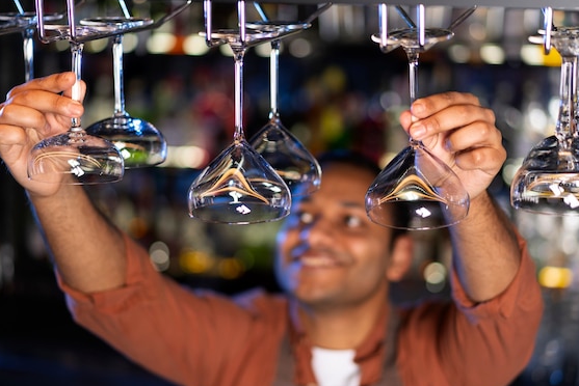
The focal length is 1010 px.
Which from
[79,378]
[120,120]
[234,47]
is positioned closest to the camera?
[234,47]

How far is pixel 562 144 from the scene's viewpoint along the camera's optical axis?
1070 mm

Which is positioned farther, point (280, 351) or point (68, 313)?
point (68, 313)

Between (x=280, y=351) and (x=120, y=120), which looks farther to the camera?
(x=280, y=351)

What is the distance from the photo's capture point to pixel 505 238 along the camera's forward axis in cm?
161

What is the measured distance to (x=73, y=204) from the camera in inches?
65.9

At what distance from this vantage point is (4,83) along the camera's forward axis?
374 centimetres

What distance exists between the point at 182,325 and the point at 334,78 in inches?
65.5

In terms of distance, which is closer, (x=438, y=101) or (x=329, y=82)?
(x=438, y=101)

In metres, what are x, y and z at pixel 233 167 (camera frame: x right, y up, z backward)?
(-0.06, 0.03, -1.10)

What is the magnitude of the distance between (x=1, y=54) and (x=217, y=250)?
108 cm

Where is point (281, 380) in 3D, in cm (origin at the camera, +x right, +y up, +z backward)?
(-2, -41, -222)

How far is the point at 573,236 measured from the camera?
3.31 meters

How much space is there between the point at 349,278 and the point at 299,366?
23 cm

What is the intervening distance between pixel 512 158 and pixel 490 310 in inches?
66.7

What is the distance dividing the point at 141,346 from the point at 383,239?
0.60 meters

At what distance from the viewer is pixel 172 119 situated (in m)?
3.78

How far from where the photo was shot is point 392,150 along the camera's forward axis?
3.56 meters

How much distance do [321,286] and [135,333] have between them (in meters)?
0.41

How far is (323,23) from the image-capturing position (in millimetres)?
3475

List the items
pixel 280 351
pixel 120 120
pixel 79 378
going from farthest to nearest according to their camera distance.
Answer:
pixel 79 378 > pixel 280 351 > pixel 120 120

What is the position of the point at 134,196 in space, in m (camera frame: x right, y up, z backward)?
(-0.59, -0.01, -3.84)

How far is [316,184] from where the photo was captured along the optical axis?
4.39 feet
